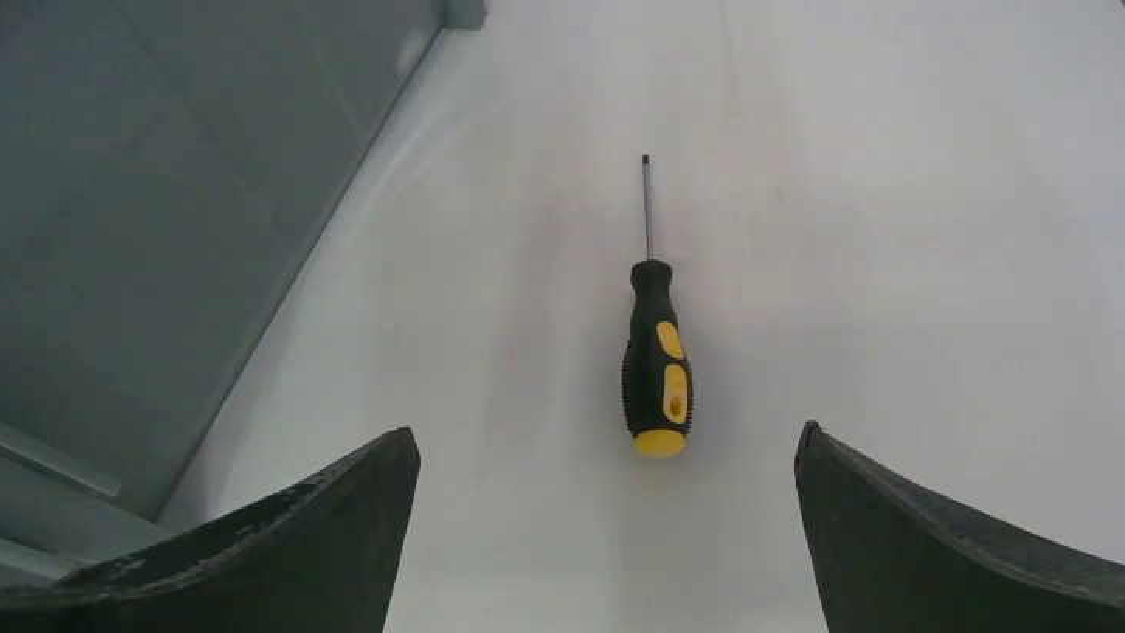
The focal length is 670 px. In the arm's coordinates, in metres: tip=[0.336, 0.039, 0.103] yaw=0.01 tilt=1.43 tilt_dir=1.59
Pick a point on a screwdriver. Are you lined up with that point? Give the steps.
Screwdriver: at (657, 365)
Going straight down, the gripper lands at: (625, 560)
Gap right in the picture ≈ 0.014 m
Gap up in the picture ≈ 0.064 m
Picture right, in the arm's axes = (cos(yaw), sin(yaw)) = (cos(0.01), sin(0.01)) = (1.000, 0.010)
Picture up, in the arm's axes = (-sin(yaw), cos(yaw)) = (-0.010, 1.000)
Move = gap right × picture right + gap up × picture up = 0.014 × (1.000, 0.010) + 0.064 × (-0.010, 1.000) = (0.013, 0.064) m
New position = tip + move = (0.336, 0.039) + (0.013, 0.064) = (0.349, 0.103) m
Distance to move = √(0.013² + 0.064²) = 0.065 m
Lined up (within 0.02 m)? 0.065 ≥ 0.02, so no
